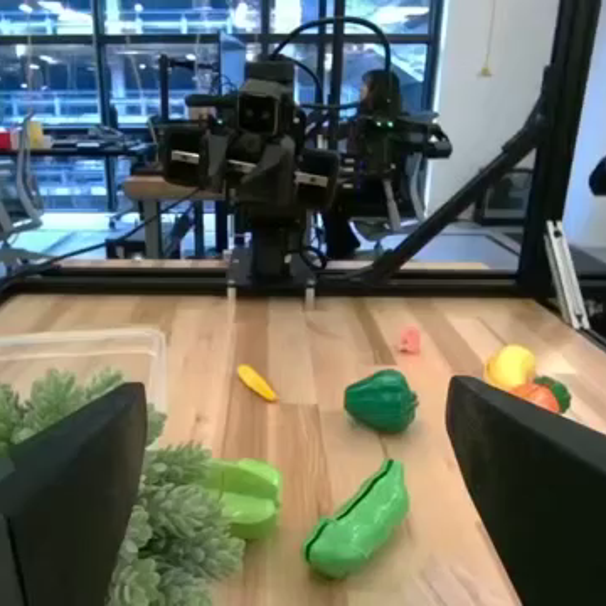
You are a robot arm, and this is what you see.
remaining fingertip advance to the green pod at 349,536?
14.1 centimetres

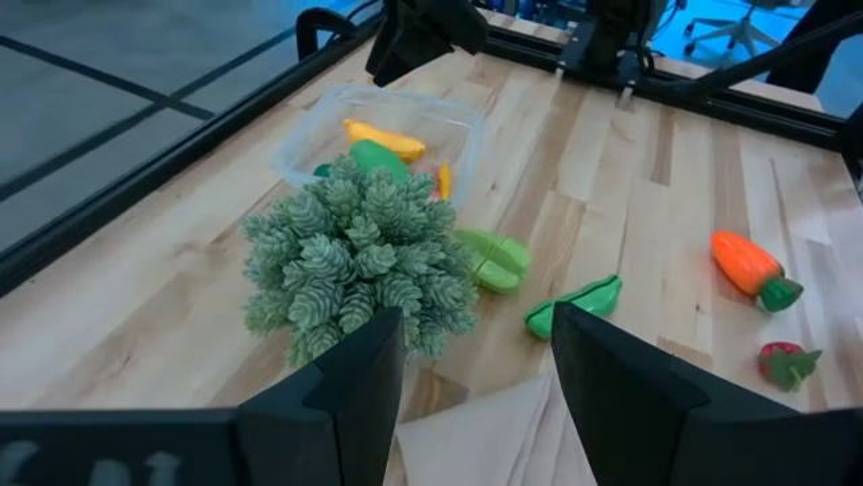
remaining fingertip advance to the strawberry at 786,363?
19.3 centimetres

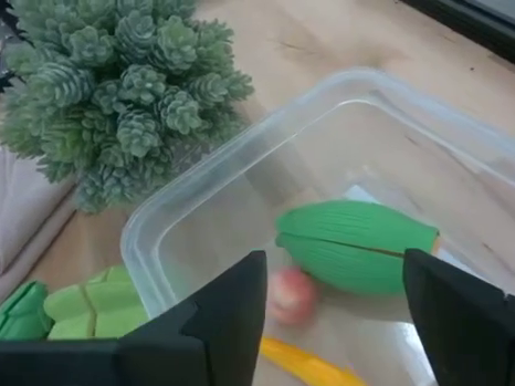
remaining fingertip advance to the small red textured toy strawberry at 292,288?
8.0 centimetres

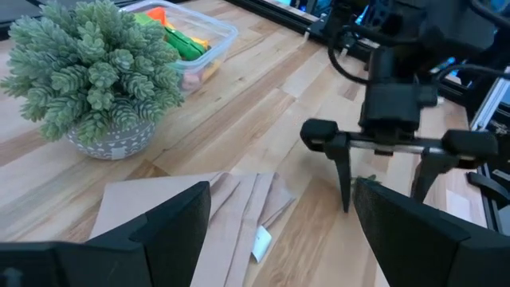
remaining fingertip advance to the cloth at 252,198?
13.5 centimetres

